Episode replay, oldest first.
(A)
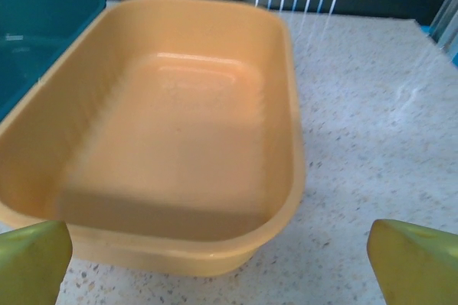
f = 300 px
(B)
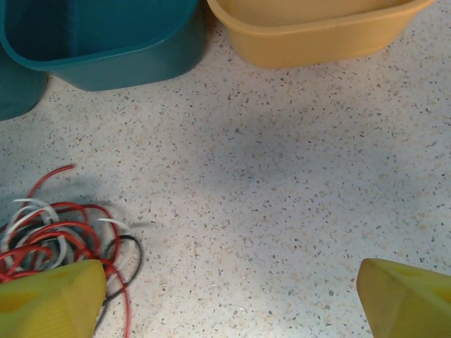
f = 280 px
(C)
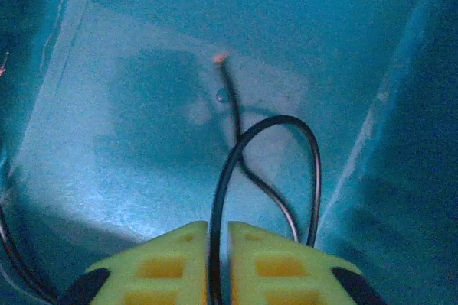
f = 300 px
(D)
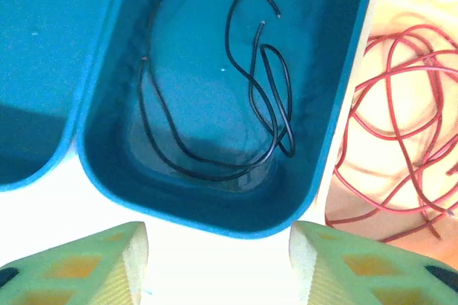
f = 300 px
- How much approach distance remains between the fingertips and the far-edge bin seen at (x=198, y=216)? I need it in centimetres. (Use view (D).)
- The far-edge bin seen at (x=198, y=216) is 8.6 cm ahead.
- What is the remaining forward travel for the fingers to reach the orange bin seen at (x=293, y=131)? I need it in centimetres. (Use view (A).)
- 8.0 cm from the fingertips.
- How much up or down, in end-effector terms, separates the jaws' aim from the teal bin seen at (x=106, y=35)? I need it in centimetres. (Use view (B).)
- Target offset 7.4 cm up.
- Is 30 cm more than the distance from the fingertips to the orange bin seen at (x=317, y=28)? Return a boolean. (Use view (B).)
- true
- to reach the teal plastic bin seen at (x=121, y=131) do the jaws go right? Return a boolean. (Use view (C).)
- false
